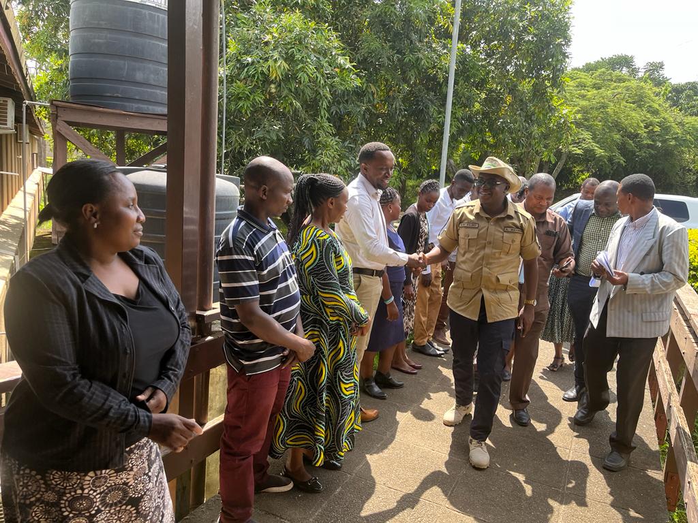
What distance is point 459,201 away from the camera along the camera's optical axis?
235 inches

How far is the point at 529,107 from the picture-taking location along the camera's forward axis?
13.8m

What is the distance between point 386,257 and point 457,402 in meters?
1.25

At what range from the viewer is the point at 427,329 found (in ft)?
18.7

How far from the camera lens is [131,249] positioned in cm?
170

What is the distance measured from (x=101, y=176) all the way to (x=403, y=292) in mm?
3488

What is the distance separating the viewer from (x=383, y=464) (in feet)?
11.3

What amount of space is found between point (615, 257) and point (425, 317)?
2.31 m

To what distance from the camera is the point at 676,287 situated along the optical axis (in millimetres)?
3375

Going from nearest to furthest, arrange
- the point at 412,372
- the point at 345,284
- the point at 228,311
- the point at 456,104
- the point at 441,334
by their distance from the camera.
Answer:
the point at 228,311
the point at 345,284
the point at 412,372
the point at 441,334
the point at 456,104

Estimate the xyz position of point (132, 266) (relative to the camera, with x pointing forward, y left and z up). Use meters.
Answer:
(1.71, 0.69, -0.02)

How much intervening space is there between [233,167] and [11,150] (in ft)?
16.9

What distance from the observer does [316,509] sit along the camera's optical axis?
2939 mm

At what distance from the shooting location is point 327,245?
289cm

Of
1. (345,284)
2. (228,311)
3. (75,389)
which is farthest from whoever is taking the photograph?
(345,284)

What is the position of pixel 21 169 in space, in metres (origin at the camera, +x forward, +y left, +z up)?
(14.38, 8.78, 2.47)

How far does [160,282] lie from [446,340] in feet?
15.4

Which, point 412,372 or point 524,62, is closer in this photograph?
point 412,372

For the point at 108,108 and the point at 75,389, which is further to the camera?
the point at 108,108

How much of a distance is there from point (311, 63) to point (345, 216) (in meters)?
5.84

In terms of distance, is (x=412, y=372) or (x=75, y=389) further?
(x=412, y=372)

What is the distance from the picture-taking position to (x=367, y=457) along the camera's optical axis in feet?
11.6

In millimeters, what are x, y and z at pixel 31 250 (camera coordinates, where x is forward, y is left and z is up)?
(10469, 6192, 206)
